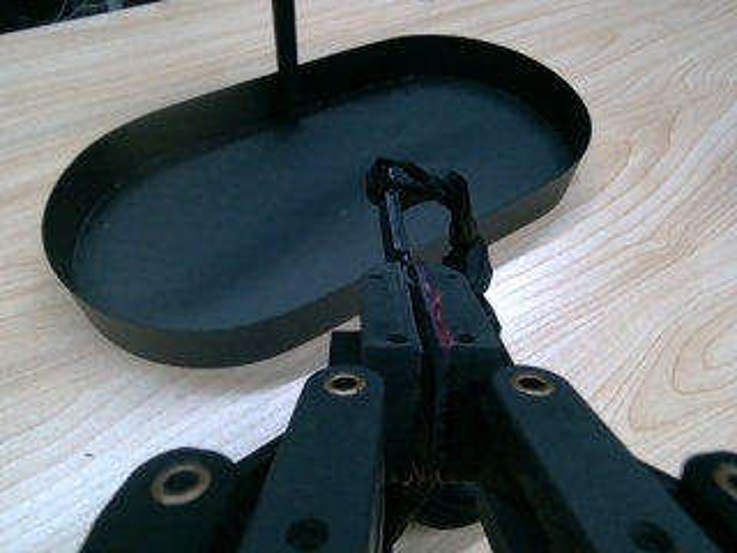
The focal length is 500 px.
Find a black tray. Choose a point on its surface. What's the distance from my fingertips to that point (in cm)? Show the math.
Where the fingertips would meet: pixel (402, 310), depth ≈ 11.4 cm
Black tray: pixel (210, 229), depth ≈ 25.7 cm
Forward = object depth − fingertip depth = 25.7 − 11.4 = 14.3 cm
Right of the fingertips ≈ -8.6 cm
Down from the fingertips ≈ -3.2 cm
Total distance = √(forward² + right² + down²) = √(14.3² + (-8.6)² + (-3.2)²) = 17.0 cm
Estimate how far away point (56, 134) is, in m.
0.303
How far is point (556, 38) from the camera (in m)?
0.404
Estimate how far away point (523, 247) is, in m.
0.259
